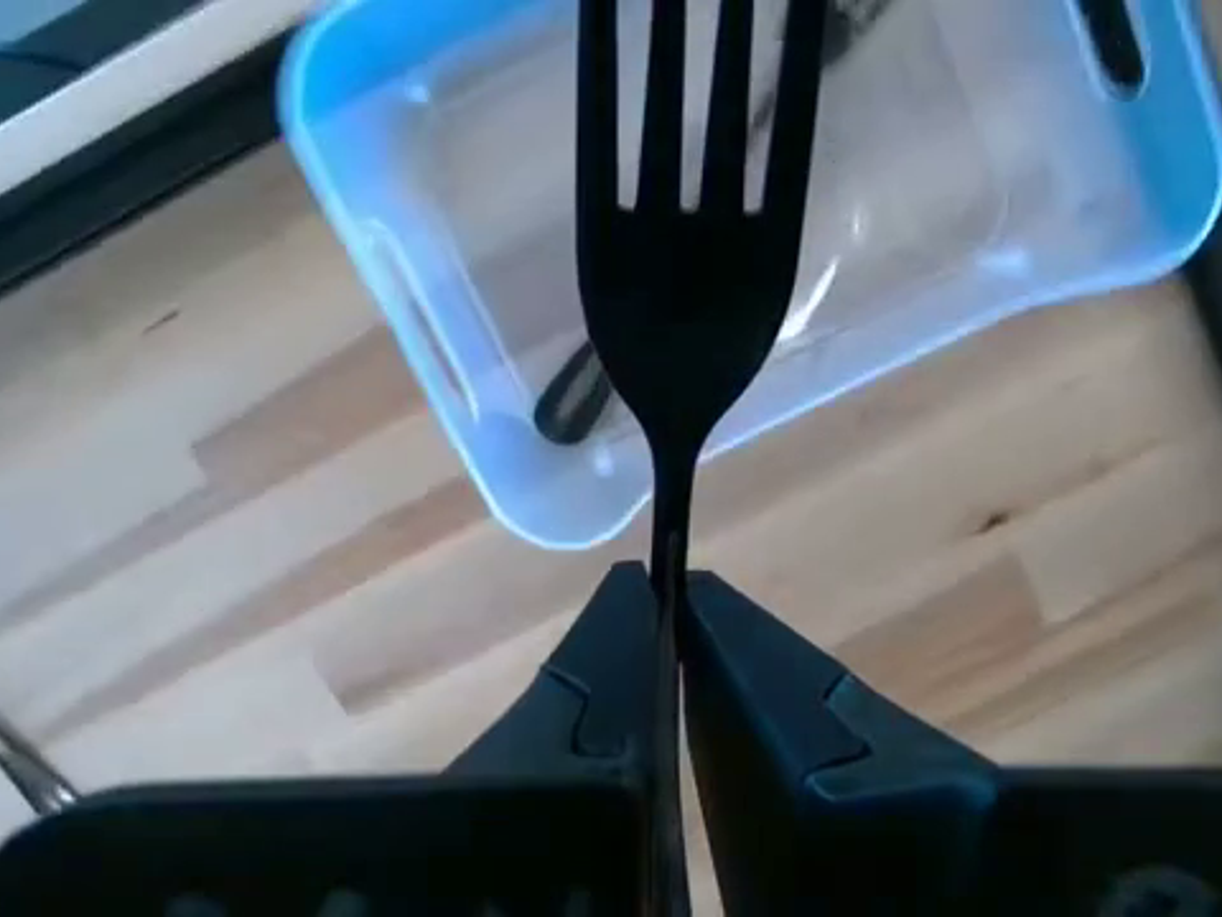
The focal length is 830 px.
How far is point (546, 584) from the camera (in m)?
0.294
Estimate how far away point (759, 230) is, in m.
0.103
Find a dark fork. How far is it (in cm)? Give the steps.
Pixel: (683, 271)
Edges: (584, 304), (788, 307)
Size in the image = √((788 − 584)² + (307 − 304)²) = 204 px
Physical size ≈ 2.6 cm
Distance = focal length × physical size / size in the image = 830 × 2.6 / 204 = 10.6 cm
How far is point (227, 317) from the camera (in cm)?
27.7
